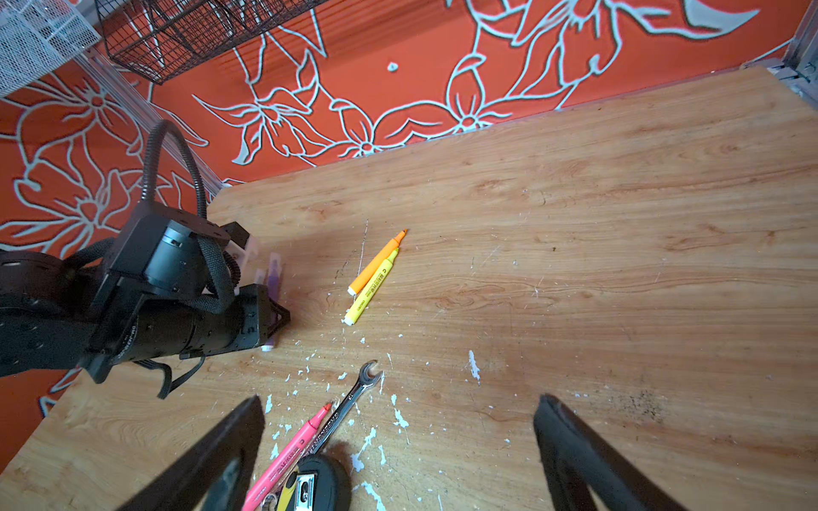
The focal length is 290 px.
> How far do I shift left or right to line up with the bare orange pen seen at (359, 282)?
a) right 5 centimetres b) left 5 centimetres
b) left 5 centimetres
> What vertical jog, in the gripper's frame, puts the fingertips in line with the slim pink plastic marker pen seen at (291, 453)?
a) down 23 centimetres b) up 23 centimetres
a) down 23 centimetres
> To grab the grey metal wrench seen at (367, 380), do I steer left or right?
a) right b) left
b) left
> Project the fingertip-to-slim pink plastic marker pen seen at (291, 453) vector onto the approach axis: how long is it?
a) 12 centimetres b) 25 centimetres c) 53 centimetres
a) 12 centimetres
> How far ahead, along the approach direction, is the bare orange pen seen at (359, 282) from the gripper fingers?
a) 11 centimetres b) 18 centimetres c) 28 centimetres d) 44 centimetres
c) 28 centimetres
> Which way is the slim pink plastic marker pen seen at (291, 453), left or right of the gripper jaws?
a) right b) left
b) left
> How far does the TCP still need to travel forward to reach the level of the grey metal wrench seen at (367, 380)?
a) 9 centimetres b) 16 centimetres
b) 16 centimetres
